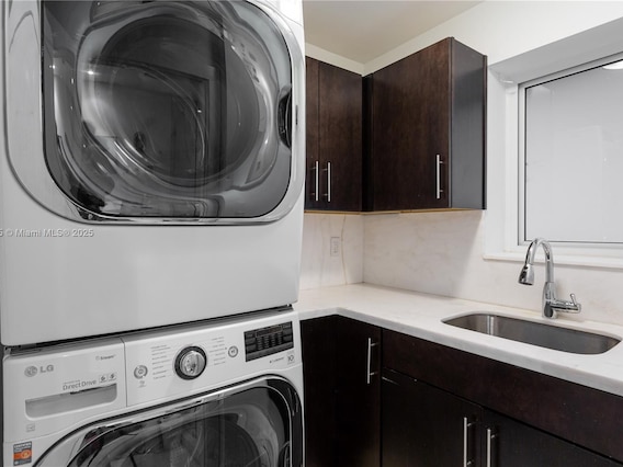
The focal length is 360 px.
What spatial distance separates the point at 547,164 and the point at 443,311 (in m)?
0.87

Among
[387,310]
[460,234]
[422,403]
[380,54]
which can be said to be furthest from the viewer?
[380,54]

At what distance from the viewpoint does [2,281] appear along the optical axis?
0.68m

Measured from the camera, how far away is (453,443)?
1191 mm

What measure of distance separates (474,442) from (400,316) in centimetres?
48

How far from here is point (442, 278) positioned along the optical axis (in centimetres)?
191

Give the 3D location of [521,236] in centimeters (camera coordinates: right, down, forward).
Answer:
(103, 1, 177)

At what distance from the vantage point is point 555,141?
1.67 metres

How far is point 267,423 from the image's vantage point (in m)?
1.00

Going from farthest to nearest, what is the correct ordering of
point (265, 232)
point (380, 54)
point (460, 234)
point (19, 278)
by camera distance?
point (380, 54) → point (460, 234) → point (265, 232) → point (19, 278)

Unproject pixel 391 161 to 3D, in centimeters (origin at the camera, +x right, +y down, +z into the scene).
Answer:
(40, -36, 181)

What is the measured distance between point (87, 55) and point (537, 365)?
4.45 ft

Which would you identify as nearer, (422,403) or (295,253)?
(295,253)

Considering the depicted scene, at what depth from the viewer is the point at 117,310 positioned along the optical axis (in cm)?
78

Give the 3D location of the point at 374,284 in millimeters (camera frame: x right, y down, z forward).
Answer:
(403, 327, 2291)

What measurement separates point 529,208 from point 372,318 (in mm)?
990

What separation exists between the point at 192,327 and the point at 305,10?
1.61 m

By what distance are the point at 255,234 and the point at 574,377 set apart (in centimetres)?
91

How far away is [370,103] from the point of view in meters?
1.91

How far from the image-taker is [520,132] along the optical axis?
69.7 inches

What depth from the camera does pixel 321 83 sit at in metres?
1.74

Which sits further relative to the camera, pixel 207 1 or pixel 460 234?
pixel 460 234

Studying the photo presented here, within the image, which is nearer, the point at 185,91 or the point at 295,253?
the point at 185,91
